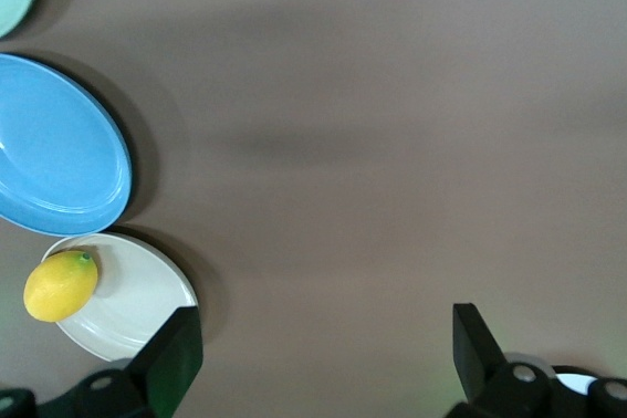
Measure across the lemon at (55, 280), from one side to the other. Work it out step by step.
Physical size ~ 6.6 cm
Edges: (39, 264), (82, 307)
Apparent size = sqrt((82 - 39)**2 + (307 - 264)**2) = 61 px
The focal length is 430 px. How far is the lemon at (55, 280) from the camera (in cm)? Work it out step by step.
Distance = focal length * physical size / apparent size = 430 * 6.6 / 61 = 46.5 cm
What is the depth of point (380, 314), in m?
0.49
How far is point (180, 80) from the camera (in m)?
0.38
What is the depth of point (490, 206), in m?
0.41
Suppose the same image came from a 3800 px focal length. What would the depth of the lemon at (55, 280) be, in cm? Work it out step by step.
Distance = focal length * physical size / apparent size = 3800 * 6.6 / 61 = 411.1 cm
